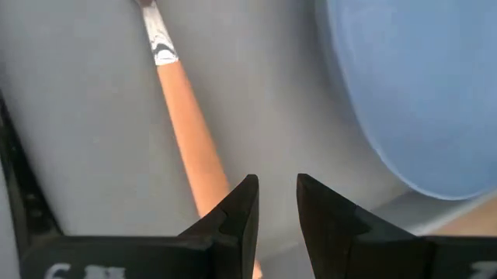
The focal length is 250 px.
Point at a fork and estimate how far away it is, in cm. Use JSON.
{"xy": [186, 127], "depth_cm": 9.3}
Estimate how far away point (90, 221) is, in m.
0.088
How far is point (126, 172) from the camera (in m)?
0.090
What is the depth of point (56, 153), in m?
0.080
